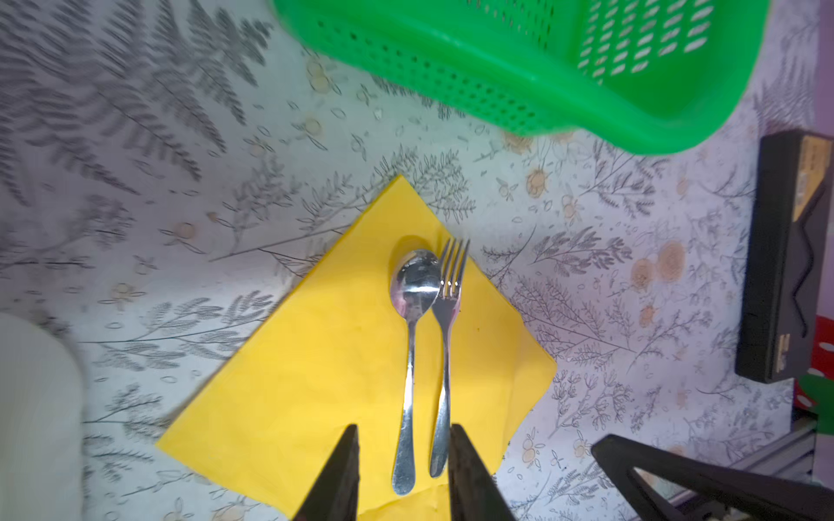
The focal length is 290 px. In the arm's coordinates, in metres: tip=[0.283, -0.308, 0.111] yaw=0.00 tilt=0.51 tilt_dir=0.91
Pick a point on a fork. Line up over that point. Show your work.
Fork: at (447, 305)
Going straight down, the gripper lands at: (352, 346)
Gap right in the image ≈ 0.066 m
Gap up in the image ≈ 0.021 m
Image right, in the arm's axes = (cos(yaw), sin(yaw)) = (cos(0.00), sin(0.00)) = (1.000, 0.000)
Image up, in the arm's axes = (-sin(yaw), cos(yaw)) = (0.000, 1.000)
Move = gap right × image right + gap up × image up = 0.066 × (1.000, 0.000) + 0.021 × (0.000, 1.000) = (0.066, 0.021) m
Target = tip + move = (0.283, -0.308) + (0.066, 0.021) = (0.349, -0.287) m
Distance to move = √(0.066² + 0.021²) = 0.069 m
Lined up before the move (within 0.02 m)? 0.069 ≥ 0.02, so no
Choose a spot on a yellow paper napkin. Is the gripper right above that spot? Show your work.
Yellow paper napkin: at (314, 377)
Going straight down, the gripper lands at: (352, 346)
Gap right in the image ≈ -0.024 m
Gap up in the image ≈ -0.016 m
Image right, in the arm's axes = (cos(yaw), sin(yaw)) = (cos(0.00), sin(0.00)) = (1.000, 0.000)
Image up, in the arm's axes = (-sin(yaw), cos(yaw)) = (0.000, 1.000)
Move = gap right × image right + gap up × image up = -0.024 × (1.000, 0.000) + (-0.016) × (0.000, 1.000) = (-0.024, -0.016) m
Target = tip + move = (0.283, -0.308) + (-0.024, -0.016) = (0.259, -0.324) m
Distance to move = √((-0.024)² + (-0.016)²) = 0.029 m
Lined up (within 0.02 m)? 0.029 ≥ 0.02, so no
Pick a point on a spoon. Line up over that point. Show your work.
Spoon: at (415, 283)
Going straight down, the gripper lands at: (352, 346)
Gap right in the image ≈ 0.036 m
Gap up in the image ≈ 0.039 m
Image right, in the arm's axes = (cos(yaw), sin(yaw)) = (cos(0.00), sin(0.00)) = (1.000, 0.000)
Image up, in the arm's axes = (-sin(yaw), cos(yaw)) = (0.000, 1.000)
Move = gap right × image right + gap up × image up = 0.036 × (1.000, 0.000) + 0.039 × (0.000, 1.000) = (0.036, 0.039) m
Target = tip + move = (0.283, -0.308) + (0.036, 0.039) = (0.319, -0.269) m
Distance to move = √(0.036² + 0.039²) = 0.053 m
Lined up before the move (within 0.02 m)? 0.053 ≥ 0.02, so no
